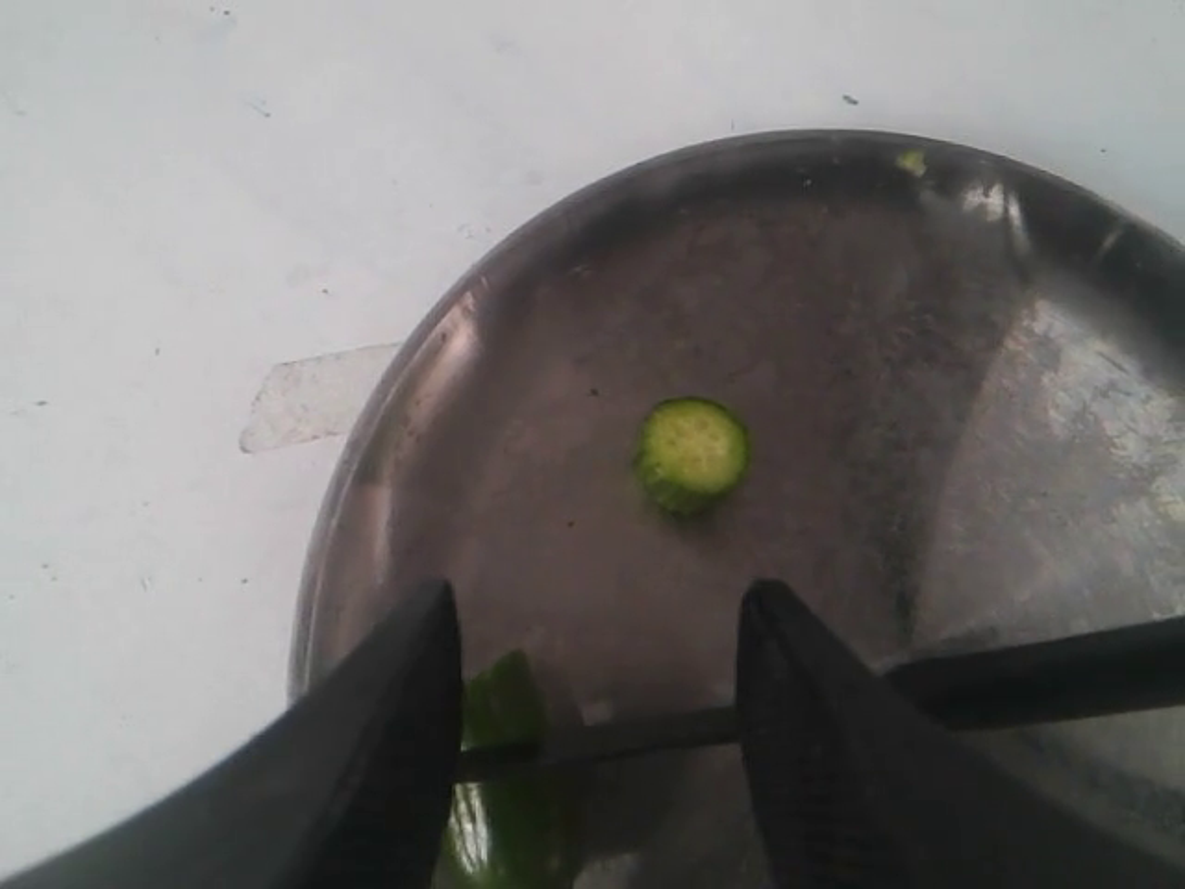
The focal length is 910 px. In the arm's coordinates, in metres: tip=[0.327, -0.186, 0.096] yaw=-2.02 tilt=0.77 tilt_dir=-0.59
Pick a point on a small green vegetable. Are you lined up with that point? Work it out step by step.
Small green vegetable: pixel (502, 701)
Going straight down, the gripper lands at: (548, 699)
Offset right in the image ≈ -0.009 m
Offset up in the image ≈ -0.001 m
Image right, in the arm's axes = (cos(yaw), sin(yaw)) = (cos(-2.02), sin(-2.02)) = (-0.434, -0.901)
Image up, in the arm's axes = (-sin(yaw), cos(yaw)) = (0.901, -0.434)
Move = offset right × image right + offset up × image up = -0.009 × (-0.434, -0.901) + (-0.001) × (0.901, -0.434) = (0.003, 0.009) m
Goal = tip + move = (0.327, -0.186) + (0.003, 0.009) = (0.330, -0.177) m
Distance to move = √(0.003² + 0.009²) = 0.009 m
Lined up (within 0.02 m)? 0.009 < 0.02, so yes
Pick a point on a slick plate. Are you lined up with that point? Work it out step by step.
Slick plate: pixel (371, 538)
Going straight down, the gripper lands at: (548, 699)
Offset right in the image ≈ -0.038 m
Offset up in the image ≈ 0.031 m
Image right, in the arm's axes = (cos(yaw), sin(yaw)) = (cos(-2.02), sin(-2.02)) = (-0.434, -0.901)
Image up, in the arm's axes = (-sin(yaw), cos(yaw)) = (0.901, -0.434)
Move = offset right × image right + offset up × image up = -0.038 × (-0.434, -0.901) + 0.031 × (0.901, -0.434) = (0.044, 0.021) m
Goal = tip + move = (0.327, -0.186) + (0.044, 0.021) = (0.371, -0.165) m
Distance to move = √(0.044² + 0.021²) = 0.049 m
Lined up (within 0.02 m)? 0.049 ≥ 0.02, so no
